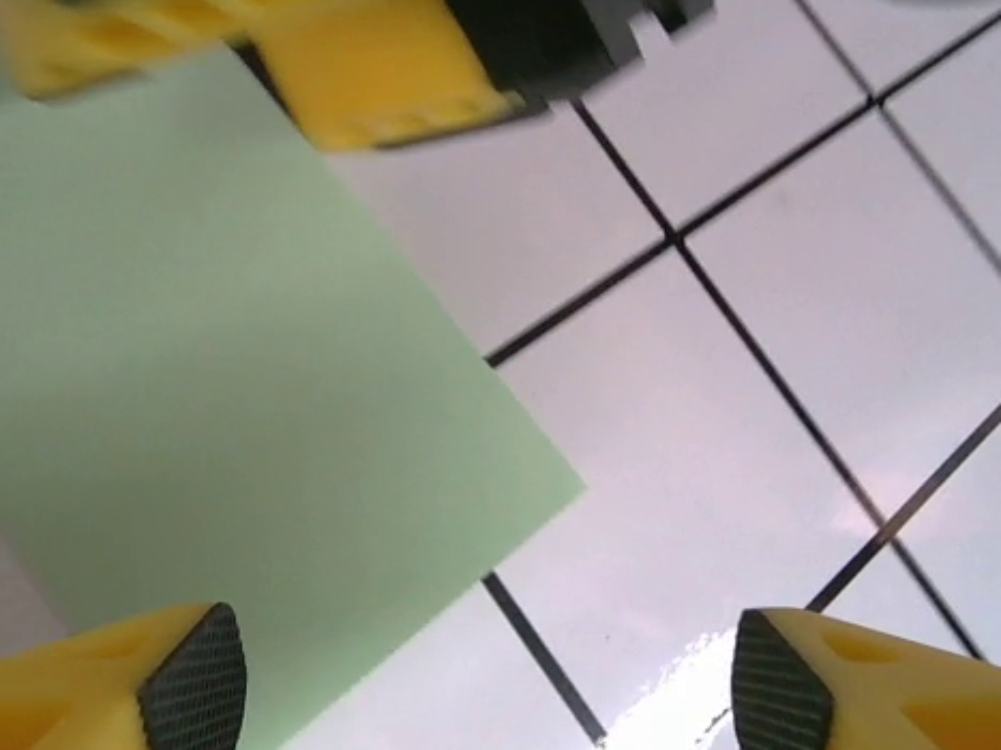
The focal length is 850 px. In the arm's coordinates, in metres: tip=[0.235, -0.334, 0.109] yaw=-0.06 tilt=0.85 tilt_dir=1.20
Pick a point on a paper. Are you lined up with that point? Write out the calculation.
Paper: at (159, 354)
Where the gripper would land if lowered vertically: (337, 638)
Error right in the picture ~ -0.043 m
Error up in the picture ~ 0.061 m
Picture right, in the arm's axes = (cos(yaw), sin(yaw)) = (cos(-0.06), sin(-0.06)) = (0.998, -0.060)
Picture up, in the arm's axes = (-sin(yaw), cos(yaw)) = (0.060, 0.998)
Move = error right * picture right + error up * picture up = -0.043 * (0.998, -0.060) + 0.061 * (0.060, 0.998) = (-0.039, 0.063) m
Target = tip + move = (0.235, -0.334) + (-0.039, 0.063) = (0.196, -0.271) m
Length of the move = sqrt((-0.039)**2 + 0.063**2) = 0.074 m
Lined up (within 0.02 m)? 0.074 >= 0.02, so no
